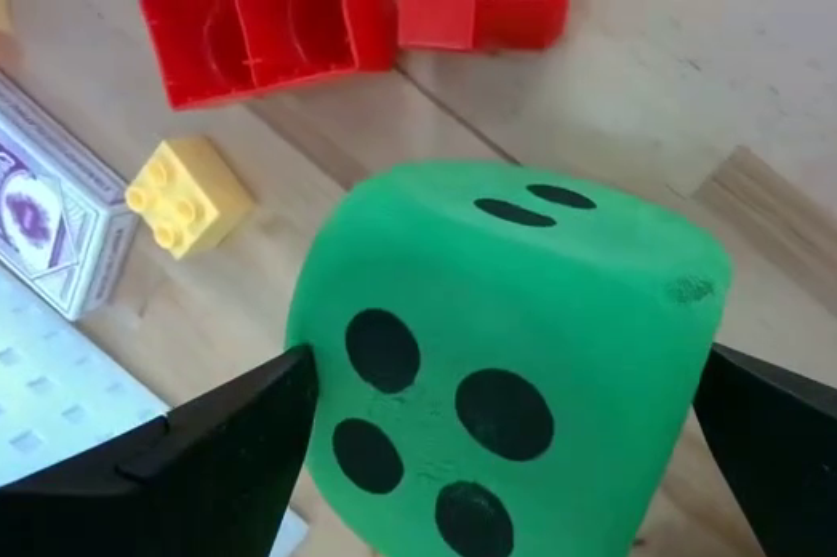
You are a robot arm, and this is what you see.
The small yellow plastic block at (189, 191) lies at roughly 7.1 in from the camera.
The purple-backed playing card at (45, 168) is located 8.1 in from the end effector's fingertips.
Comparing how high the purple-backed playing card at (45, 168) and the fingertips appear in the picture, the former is higher.
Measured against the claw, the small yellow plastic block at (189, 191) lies left.
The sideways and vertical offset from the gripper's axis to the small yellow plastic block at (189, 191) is 4.2 in to the left and 0.9 in up.
